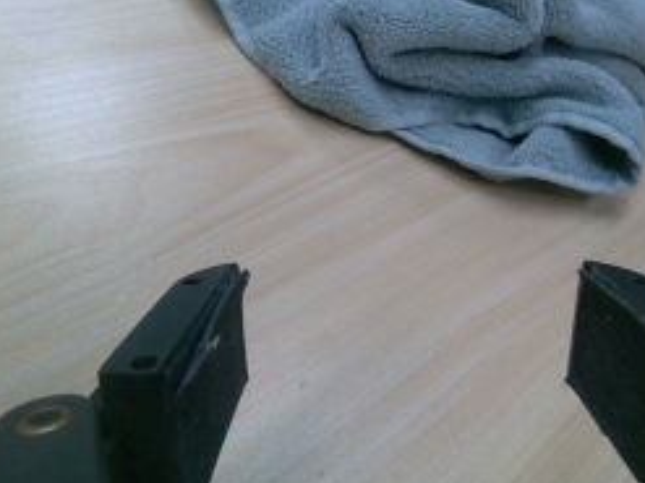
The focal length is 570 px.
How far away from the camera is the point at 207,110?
0.232 meters

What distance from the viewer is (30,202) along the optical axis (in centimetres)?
18.1

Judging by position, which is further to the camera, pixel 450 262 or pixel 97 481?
pixel 450 262

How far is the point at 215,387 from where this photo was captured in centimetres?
8.4

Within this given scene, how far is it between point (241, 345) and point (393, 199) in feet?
0.433

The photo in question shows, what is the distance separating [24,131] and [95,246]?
5.8cm

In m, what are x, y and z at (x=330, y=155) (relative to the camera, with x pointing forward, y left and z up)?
(0.230, -0.004, 0.034)

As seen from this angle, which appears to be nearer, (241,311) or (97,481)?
(97,481)

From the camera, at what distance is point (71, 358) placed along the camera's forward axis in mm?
149

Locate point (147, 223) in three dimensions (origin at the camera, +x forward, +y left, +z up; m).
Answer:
(0.186, 0.056, 0.006)

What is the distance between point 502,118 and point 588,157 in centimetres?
4.3

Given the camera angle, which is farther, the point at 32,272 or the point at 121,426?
the point at 32,272

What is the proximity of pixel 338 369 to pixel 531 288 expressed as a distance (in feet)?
0.277

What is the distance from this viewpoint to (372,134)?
0.246m

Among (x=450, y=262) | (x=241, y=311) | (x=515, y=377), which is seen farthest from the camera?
(x=450, y=262)

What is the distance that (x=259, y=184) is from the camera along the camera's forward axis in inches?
8.24

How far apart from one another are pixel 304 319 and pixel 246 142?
8.4cm

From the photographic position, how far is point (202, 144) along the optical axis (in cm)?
21.7

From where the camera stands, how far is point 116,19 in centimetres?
26.2

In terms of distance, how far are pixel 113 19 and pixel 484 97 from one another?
17.1 centimetres

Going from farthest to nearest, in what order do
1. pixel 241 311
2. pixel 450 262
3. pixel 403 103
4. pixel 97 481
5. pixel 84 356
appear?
1. pixel 403 103
2. pixel 450 262
3. pixel 84 356
4. pixel 241 311
5. pixel 97 481

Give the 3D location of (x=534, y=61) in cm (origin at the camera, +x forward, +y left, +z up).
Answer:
(25.3, -9.5, 8.1)

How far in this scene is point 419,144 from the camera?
0.243 m
